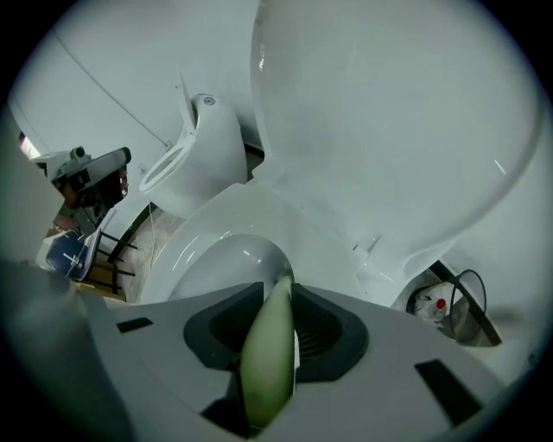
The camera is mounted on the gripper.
distance from camera to pixel (299,174): 24 cm
line length pixel (184,123) to pixel (338,137): 93 cm
depth of pixel (325,250): 17 cm
pixel (187,145) depth: 54 cm
